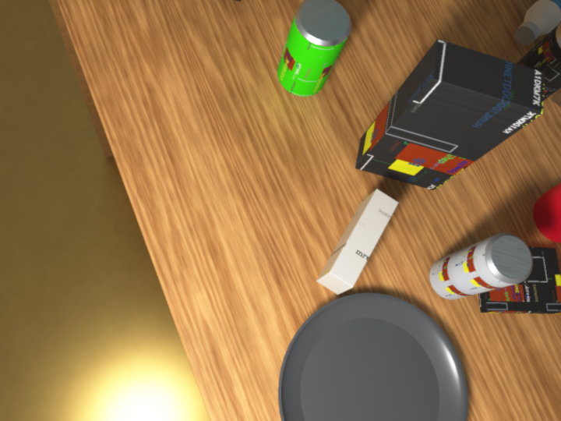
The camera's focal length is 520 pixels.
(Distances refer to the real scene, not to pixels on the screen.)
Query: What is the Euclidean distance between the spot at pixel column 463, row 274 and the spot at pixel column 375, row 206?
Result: 12 centimetres
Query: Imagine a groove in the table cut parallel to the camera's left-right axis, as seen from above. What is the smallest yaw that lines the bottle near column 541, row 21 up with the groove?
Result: 46°
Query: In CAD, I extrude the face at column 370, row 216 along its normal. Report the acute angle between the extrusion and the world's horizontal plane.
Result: 90°
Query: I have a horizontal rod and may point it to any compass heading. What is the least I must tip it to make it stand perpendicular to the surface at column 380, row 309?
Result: 63°
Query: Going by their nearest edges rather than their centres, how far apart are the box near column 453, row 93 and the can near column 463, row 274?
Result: 9 centimetres
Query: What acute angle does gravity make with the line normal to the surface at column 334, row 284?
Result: 90°
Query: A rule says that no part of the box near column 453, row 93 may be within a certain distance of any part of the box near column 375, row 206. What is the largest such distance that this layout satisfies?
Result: 5 centimetres
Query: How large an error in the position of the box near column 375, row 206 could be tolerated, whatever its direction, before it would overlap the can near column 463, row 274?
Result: 8 centimetres
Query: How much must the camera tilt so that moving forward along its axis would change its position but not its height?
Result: 70°
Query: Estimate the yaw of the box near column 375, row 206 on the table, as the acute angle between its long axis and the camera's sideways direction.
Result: 59°
